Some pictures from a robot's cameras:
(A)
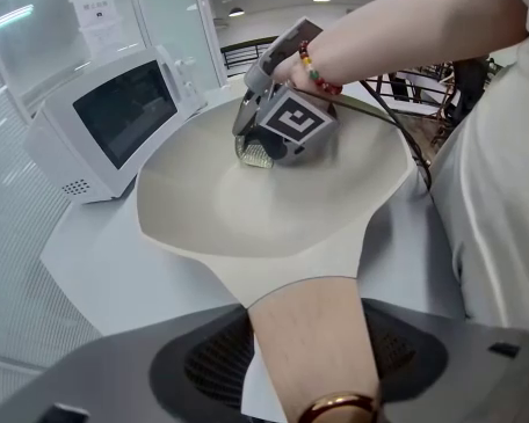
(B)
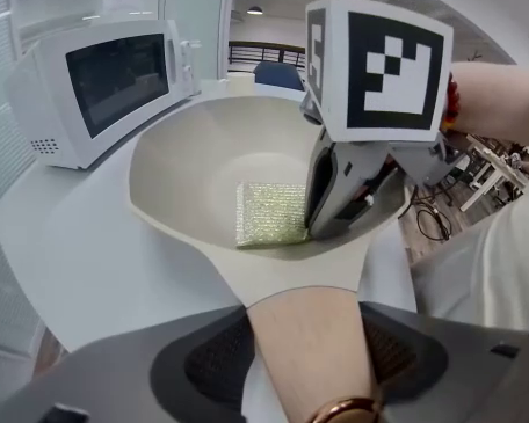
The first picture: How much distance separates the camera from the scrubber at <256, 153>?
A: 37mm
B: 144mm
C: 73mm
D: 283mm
D
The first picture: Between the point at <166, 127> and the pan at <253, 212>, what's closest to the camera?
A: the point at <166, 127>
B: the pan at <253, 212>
B
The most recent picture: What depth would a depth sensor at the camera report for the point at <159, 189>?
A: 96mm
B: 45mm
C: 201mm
C
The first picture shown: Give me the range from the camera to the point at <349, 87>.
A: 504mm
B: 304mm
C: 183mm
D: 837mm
A
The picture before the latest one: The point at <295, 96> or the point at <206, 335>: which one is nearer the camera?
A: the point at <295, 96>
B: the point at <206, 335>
B
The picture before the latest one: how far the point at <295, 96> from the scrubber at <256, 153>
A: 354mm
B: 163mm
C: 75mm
B
